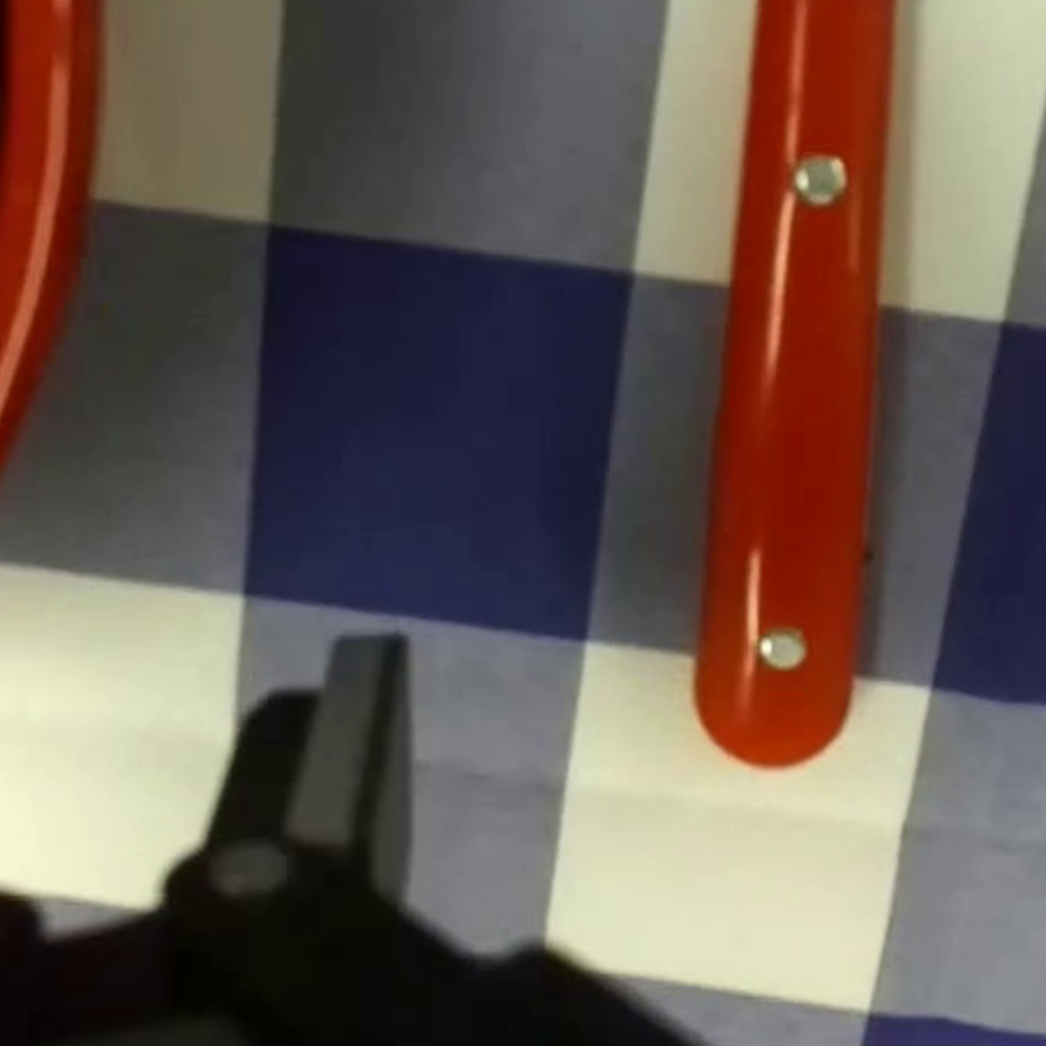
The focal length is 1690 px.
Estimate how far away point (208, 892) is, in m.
0.112
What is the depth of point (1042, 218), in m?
0.181
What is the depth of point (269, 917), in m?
0.110
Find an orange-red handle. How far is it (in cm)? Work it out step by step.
Pixel: (807, 255)
Edge pixels: (724, 364), (874, 376)
Span in pixels = sqrt((874 - 724)^2 + (376 - 364)^2) = 150 px
True span: about 1.6 cm
Distance = focal length * true span / span in pixels = 1690 * 1.6 / 150 = 18.0 cm
